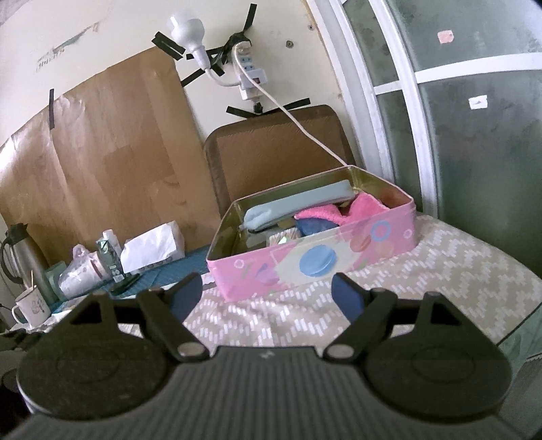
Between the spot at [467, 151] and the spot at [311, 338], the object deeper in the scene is the spot at [467, 151].
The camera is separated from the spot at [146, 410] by 3.5 cm.
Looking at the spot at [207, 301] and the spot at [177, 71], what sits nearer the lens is the spot at [207, 301].
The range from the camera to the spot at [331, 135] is 60.0 cm.
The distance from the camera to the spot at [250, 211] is 45.3 cm.
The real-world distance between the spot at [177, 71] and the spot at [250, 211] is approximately 40.8 cm.
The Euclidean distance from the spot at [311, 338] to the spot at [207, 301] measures 17.8 cm.
